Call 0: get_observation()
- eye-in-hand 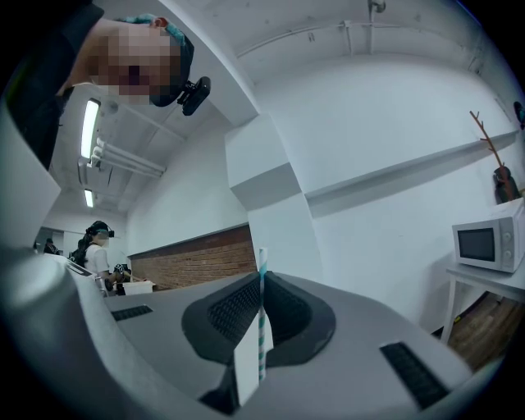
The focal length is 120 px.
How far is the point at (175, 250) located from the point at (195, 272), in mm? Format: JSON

{"result_mm": 527}

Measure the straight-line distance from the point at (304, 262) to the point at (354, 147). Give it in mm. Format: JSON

{"result_mm": 780}

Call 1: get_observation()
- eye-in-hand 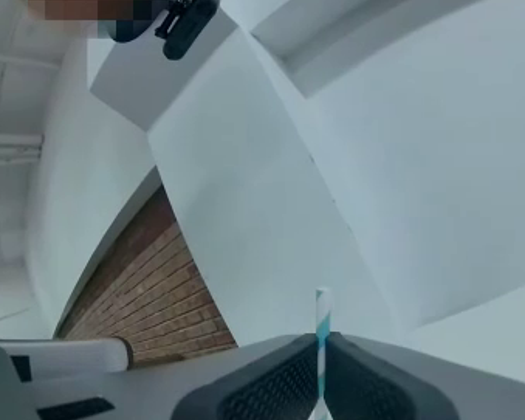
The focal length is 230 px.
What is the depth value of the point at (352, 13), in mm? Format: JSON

{"result_mm": 475}

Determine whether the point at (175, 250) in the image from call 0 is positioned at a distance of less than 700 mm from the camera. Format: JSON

{"result": false}

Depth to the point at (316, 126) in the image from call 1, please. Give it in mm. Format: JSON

{"result_mm": 489}

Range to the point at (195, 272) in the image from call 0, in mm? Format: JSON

{"result_mm": 1248}

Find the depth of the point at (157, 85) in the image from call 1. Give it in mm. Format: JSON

{"result_mm": 564}

